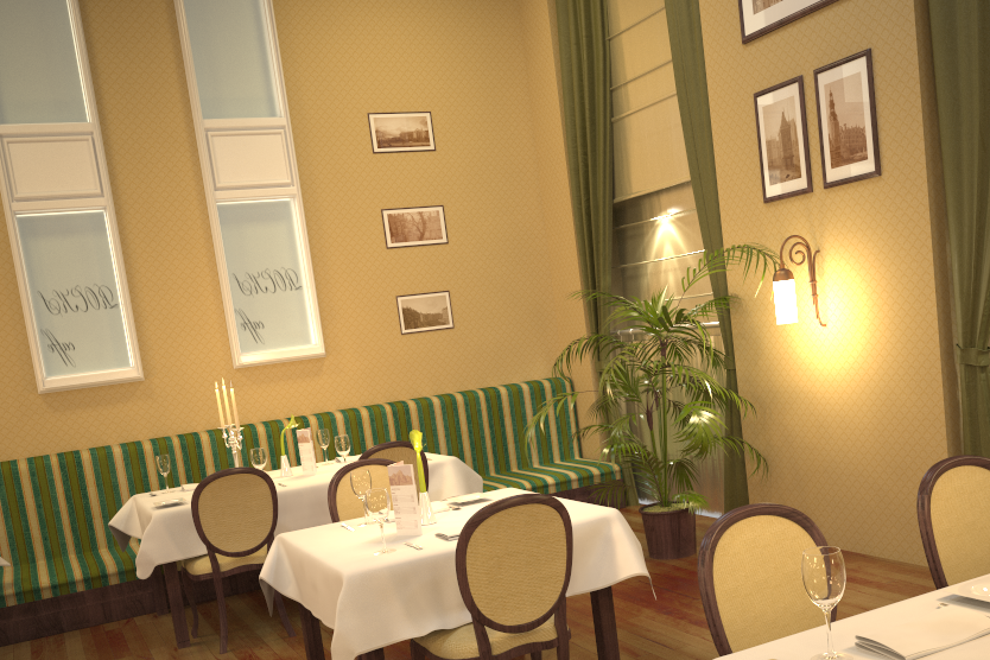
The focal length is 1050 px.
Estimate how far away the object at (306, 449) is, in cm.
635.3
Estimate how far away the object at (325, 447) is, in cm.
676.3
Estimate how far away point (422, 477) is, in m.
4.225
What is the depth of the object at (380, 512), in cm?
376.8
